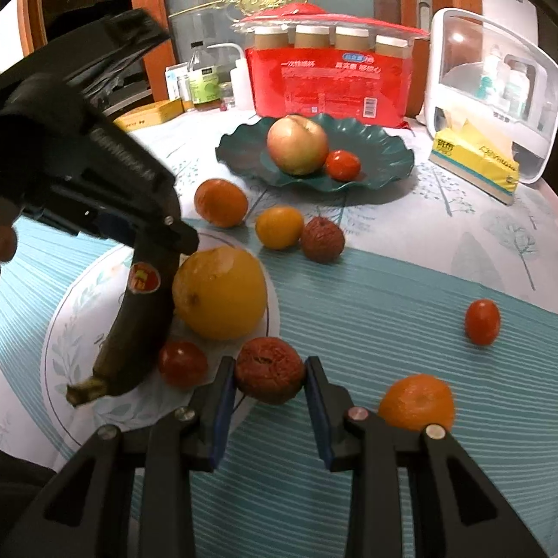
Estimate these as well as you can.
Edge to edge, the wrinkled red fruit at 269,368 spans 3 cm.
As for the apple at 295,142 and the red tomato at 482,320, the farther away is the apple.
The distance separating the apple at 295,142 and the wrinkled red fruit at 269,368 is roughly 21 cm.
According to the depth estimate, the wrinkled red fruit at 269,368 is 10 cm from the camera.
